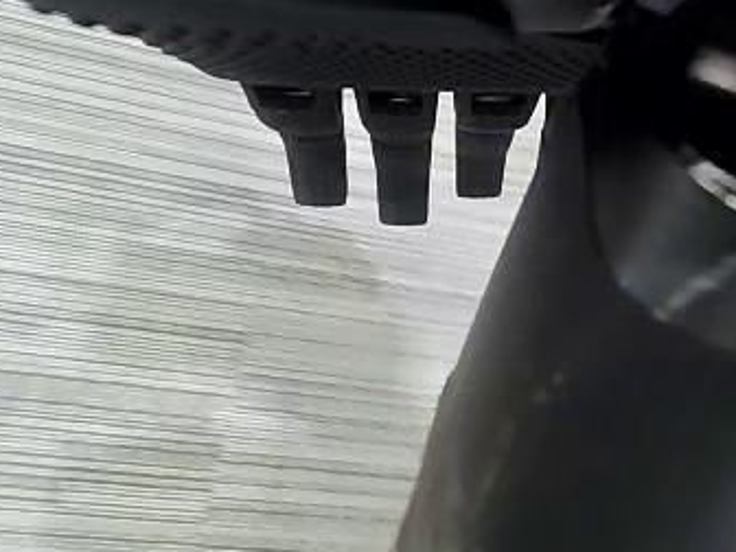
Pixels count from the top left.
Q1. the depth at point (610, 496) in cm? A rough figure will do. Digits only.
A1. 7

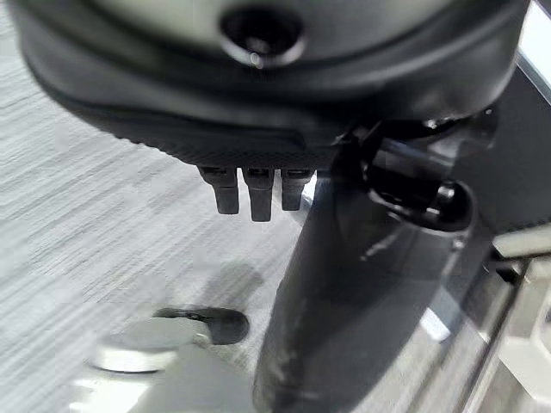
Q2. the depth at point (395, 35) in cm? A rough figure will do. Digits only.
A2. 4

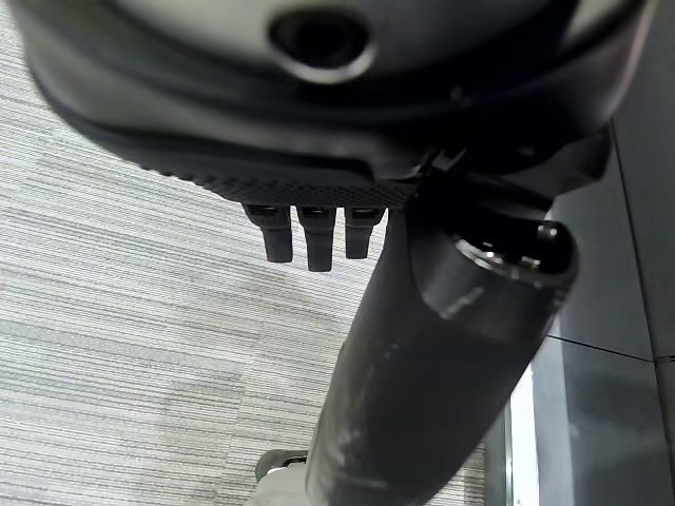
Q3. the depth at point (564, 349) in cm? A rough figure will do. Digits only.
A3. 58

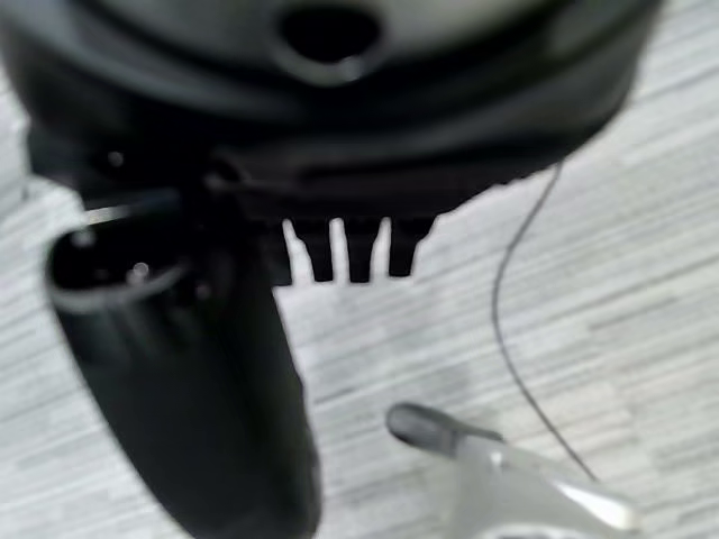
Q4. the depth at point (152, 340) in cm? A rough figure will do. Digits only.
A4. 6

